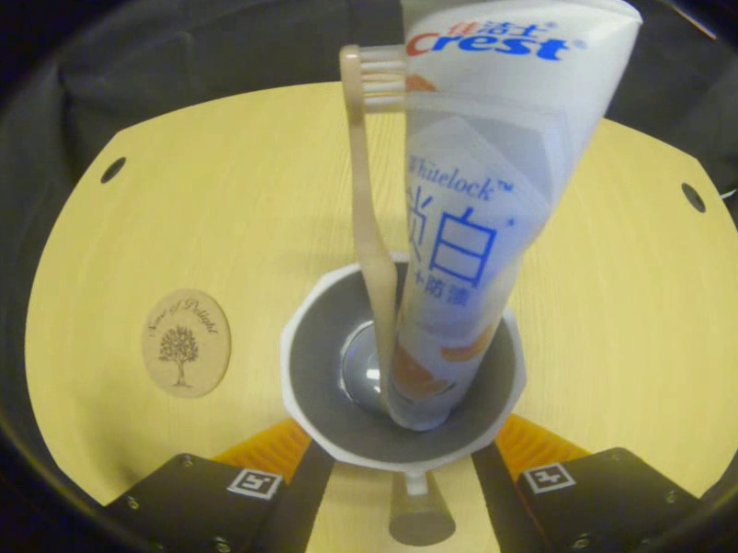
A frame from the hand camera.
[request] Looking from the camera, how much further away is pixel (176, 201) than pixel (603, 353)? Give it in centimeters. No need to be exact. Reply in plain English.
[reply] Close to 9 cm.
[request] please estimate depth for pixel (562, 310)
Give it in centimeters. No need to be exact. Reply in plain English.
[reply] Looks like 17 cm.
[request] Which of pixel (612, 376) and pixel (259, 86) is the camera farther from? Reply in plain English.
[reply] Pixel (259, 86) is further away.
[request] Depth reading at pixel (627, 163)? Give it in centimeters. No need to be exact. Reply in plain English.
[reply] Pixel (627, 163) sits about 22 cm away.
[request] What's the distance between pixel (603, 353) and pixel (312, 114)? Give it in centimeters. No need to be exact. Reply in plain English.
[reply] Looks like 37 cm.
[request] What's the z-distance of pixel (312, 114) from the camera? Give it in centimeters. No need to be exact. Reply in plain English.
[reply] That's 28 cm.
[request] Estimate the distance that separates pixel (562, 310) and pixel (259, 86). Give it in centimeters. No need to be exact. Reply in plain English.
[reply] roughly 58 cm
